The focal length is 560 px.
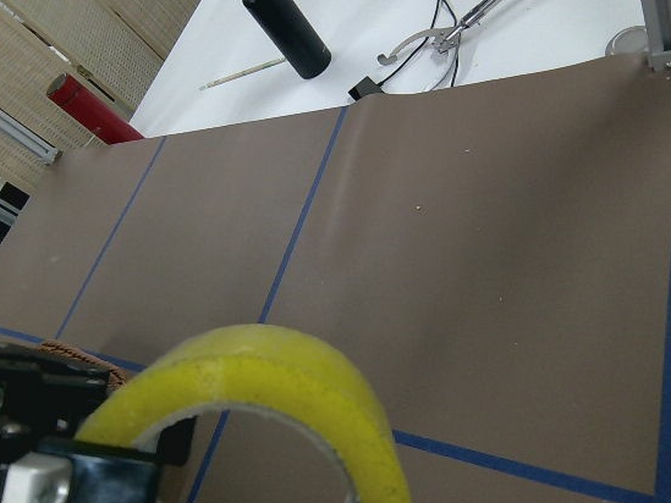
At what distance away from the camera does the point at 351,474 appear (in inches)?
6.63

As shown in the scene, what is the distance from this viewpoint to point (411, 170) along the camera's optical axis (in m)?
0.629

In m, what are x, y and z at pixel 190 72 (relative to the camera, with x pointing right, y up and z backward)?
(-0.346, 0.427, -1.322)

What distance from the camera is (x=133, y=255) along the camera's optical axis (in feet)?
2.798

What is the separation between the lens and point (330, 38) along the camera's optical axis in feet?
3.472

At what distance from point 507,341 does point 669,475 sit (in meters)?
0.143

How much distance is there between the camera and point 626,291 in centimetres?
44.2

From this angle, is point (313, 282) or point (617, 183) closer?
point (617, 183)

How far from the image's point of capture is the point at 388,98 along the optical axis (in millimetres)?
707

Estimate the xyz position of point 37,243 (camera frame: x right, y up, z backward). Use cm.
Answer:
(-56.8, 1.5, -106.0)

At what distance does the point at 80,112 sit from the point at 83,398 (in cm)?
105.3

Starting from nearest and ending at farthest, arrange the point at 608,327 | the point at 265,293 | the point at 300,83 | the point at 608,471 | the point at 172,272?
the point at 608,471
the point at 608,327
the point at 265,293
the point at 172,272
the point at 300,83

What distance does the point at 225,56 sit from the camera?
126.2 cm

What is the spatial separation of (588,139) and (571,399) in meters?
0.245

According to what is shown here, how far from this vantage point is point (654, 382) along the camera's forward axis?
401mm

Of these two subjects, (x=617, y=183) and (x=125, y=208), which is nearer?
(x=617, y=183)

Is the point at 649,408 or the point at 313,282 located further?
the point at 313,282

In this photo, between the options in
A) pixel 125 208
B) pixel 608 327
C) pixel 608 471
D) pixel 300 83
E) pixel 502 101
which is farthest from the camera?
pixel 300 83

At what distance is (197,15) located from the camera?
1484 mm

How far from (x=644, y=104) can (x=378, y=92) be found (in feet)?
1.466

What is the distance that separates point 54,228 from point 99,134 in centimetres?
23.8

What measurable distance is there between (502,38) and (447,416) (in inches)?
22.63

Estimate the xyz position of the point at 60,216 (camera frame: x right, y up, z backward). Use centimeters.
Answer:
(-52.7, 6.7, -106.6)
